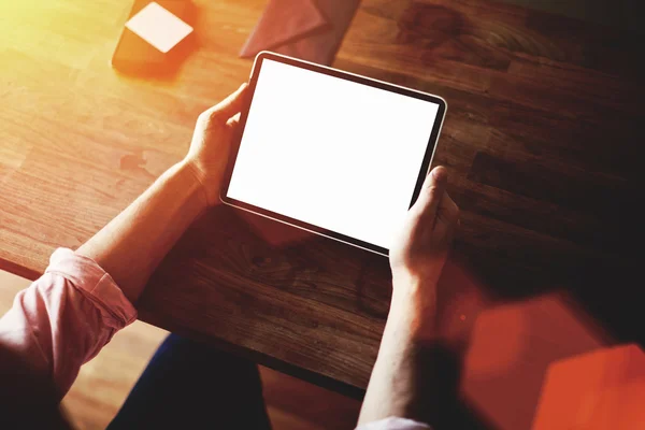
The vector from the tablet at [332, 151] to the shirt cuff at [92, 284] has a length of 0.347 meters.
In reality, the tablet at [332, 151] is 0.248 meters wide.
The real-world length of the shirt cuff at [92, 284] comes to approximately 0.133 meters.
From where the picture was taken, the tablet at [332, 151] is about 0.971 meters away.
